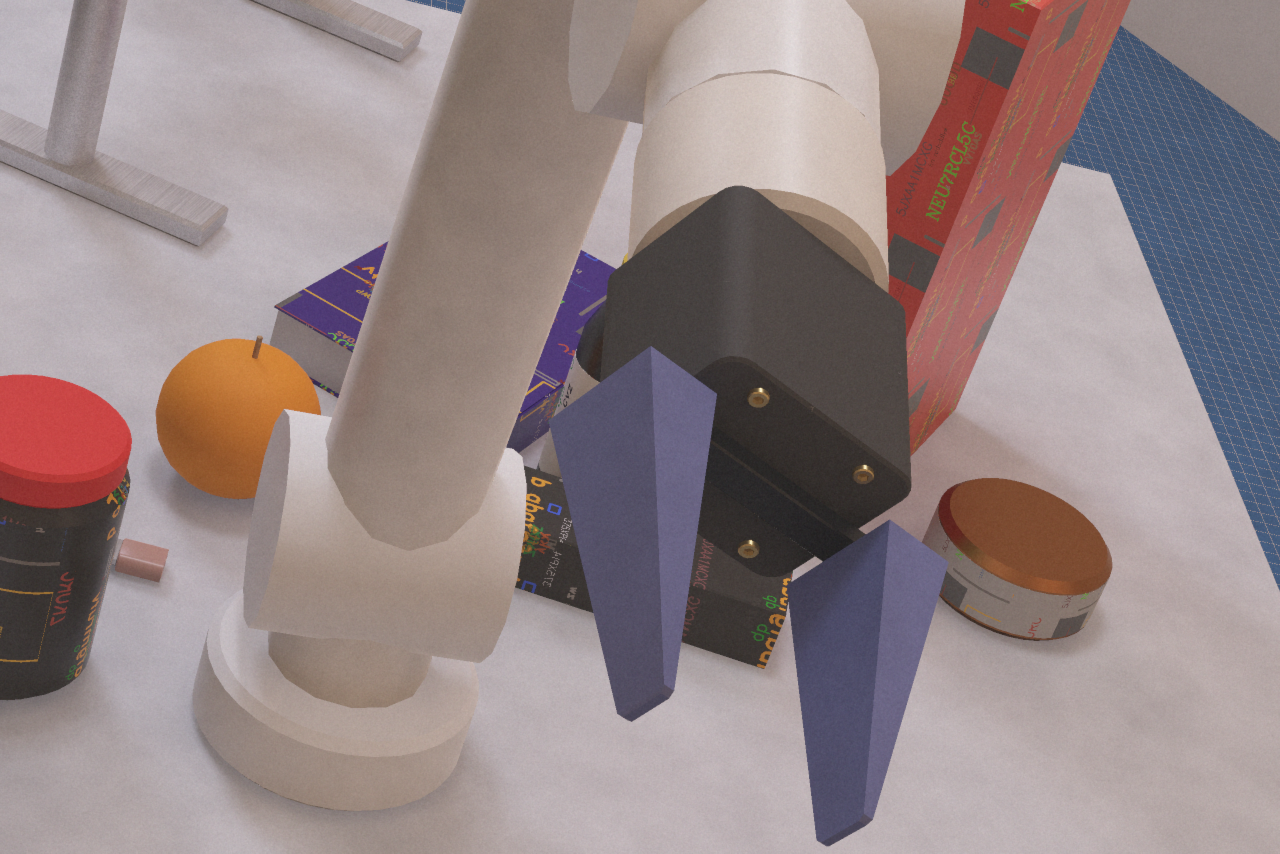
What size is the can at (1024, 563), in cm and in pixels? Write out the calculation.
Actual span ≈ 8.3 cm
Endpoints: (931, 519), (1098, 599)
Span in the image = √((1098 - 931)² + (599 - 519)²) = 185 px
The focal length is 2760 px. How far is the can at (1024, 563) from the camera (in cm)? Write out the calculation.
Depth = focal length × actual span / span in the image = 2760 × 8.3 / 185 = 123.8 cm
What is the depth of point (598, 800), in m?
1.075
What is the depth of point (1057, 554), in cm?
125.6
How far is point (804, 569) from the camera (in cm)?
125.0
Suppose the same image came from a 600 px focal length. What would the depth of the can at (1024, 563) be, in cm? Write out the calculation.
Depth = focal length × actual span / span in the image = 600 × 8.3 / 185 = 26.9 cm
